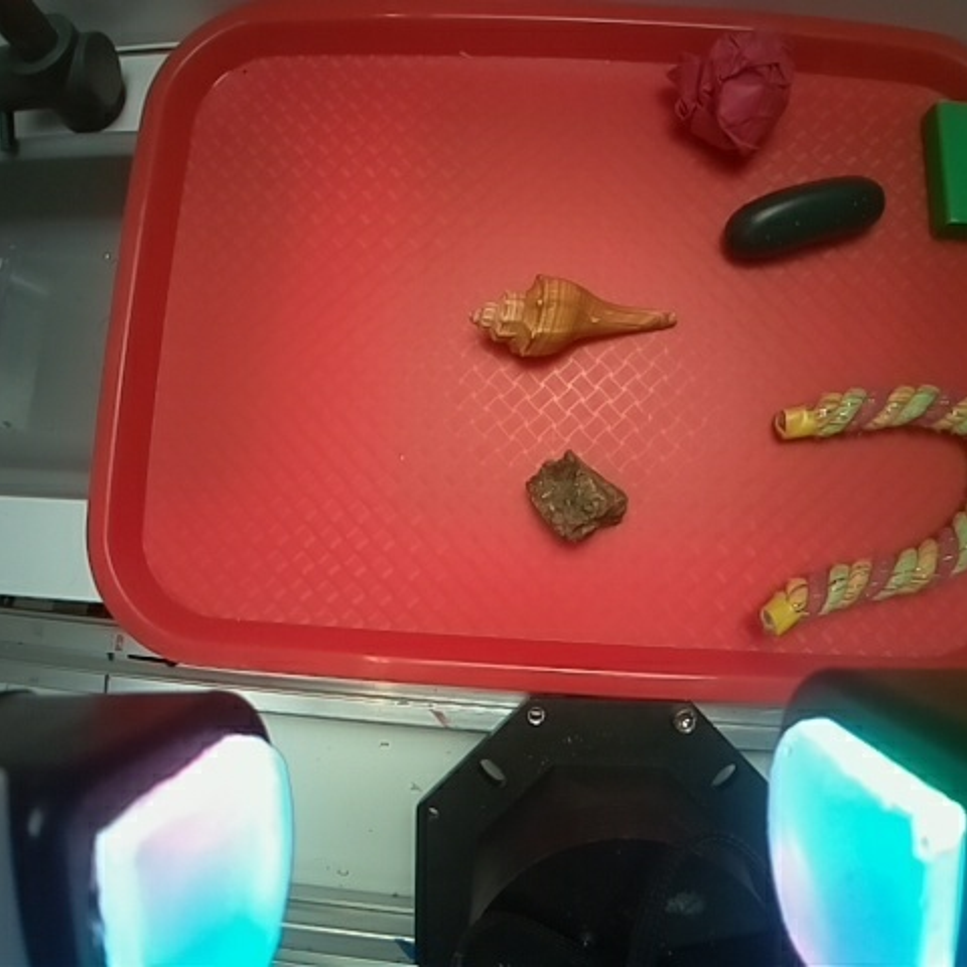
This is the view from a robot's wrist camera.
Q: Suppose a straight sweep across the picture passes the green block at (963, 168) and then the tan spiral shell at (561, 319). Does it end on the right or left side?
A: Left
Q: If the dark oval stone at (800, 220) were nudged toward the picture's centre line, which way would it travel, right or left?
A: Left
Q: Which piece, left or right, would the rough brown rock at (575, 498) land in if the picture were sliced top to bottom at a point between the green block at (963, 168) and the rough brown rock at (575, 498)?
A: Left
